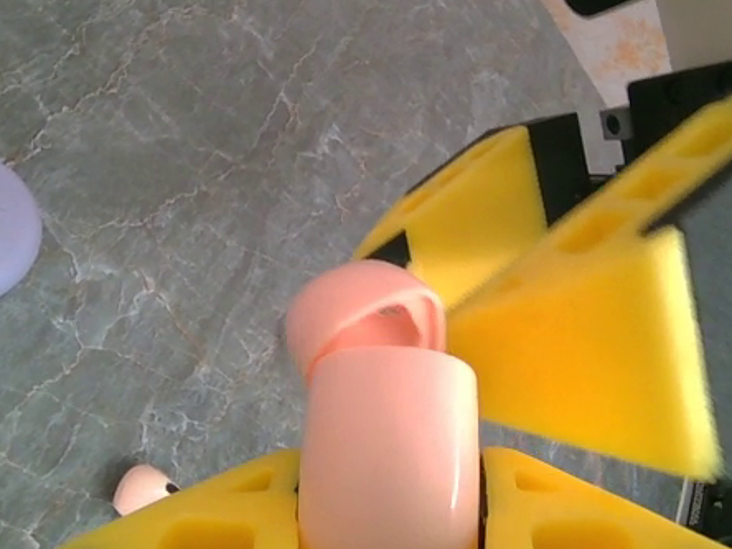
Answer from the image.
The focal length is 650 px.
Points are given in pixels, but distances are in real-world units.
The Euclidean distance from the point at [337, 126] to the point at [625, 467] measures 279 millimetres.
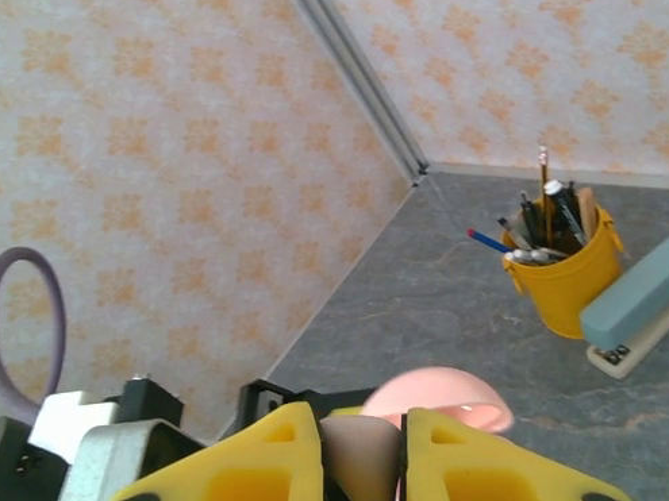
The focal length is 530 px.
The Euclidean distance from the point at [398, 22] to the point at [2, 8] measures 467 millimetres.
